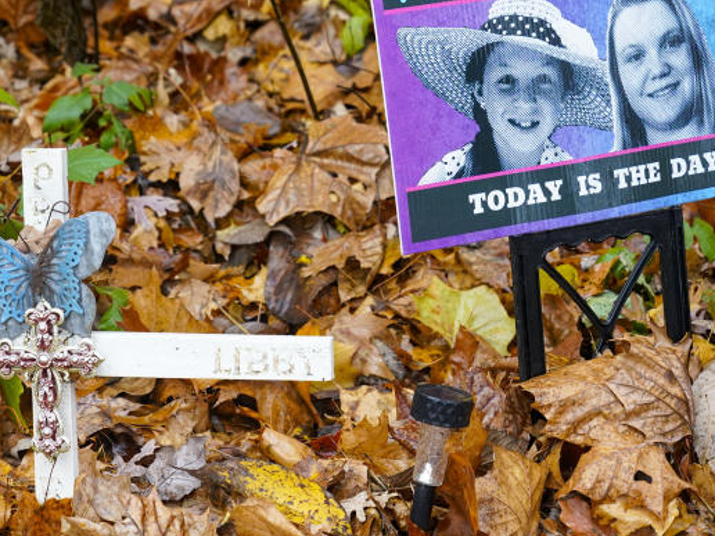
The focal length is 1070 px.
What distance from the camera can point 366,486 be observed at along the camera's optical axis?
2427 mm

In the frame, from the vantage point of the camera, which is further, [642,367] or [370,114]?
[370,114]

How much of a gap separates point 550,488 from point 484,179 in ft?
2.35

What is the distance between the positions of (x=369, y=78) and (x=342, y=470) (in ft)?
5.65

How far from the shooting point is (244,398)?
108 inches

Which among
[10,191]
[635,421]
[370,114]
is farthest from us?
[370,114]

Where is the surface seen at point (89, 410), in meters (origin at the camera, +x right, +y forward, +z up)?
(-0.66, 2.62, -0.35)

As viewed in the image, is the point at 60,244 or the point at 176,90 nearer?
the point at 60,244

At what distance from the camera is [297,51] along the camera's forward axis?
371 cm

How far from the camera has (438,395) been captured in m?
2.12

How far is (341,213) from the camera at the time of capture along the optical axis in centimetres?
317

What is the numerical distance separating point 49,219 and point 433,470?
0.95 meters

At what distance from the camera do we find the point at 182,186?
3227 mm

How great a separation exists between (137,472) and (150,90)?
1.59 m

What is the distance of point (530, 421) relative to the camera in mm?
2546

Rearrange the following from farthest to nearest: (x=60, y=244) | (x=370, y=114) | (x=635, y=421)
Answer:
1. (x=370, y=114)
2. (x=635, y=421)
3. (x=60, y=244)

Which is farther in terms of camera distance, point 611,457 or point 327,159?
point 327,159

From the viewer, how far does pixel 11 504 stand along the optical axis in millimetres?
2344

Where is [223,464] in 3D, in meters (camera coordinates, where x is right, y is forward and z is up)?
(-0.31, 2.45, -0.45)

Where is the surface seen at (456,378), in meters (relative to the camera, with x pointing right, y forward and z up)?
(0.24, 2.69, -0.27)

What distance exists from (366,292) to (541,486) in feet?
3.01

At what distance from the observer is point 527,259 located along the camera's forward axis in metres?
2.38

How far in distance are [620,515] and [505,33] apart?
3.44 ft
